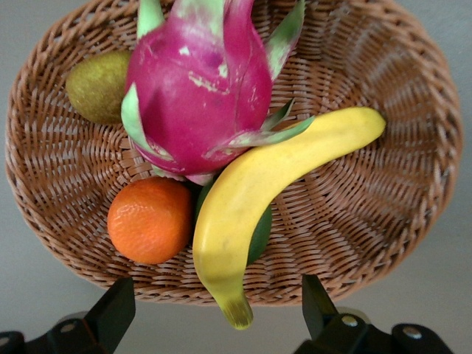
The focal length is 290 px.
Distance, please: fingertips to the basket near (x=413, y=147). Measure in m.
0.165 m, roughly.
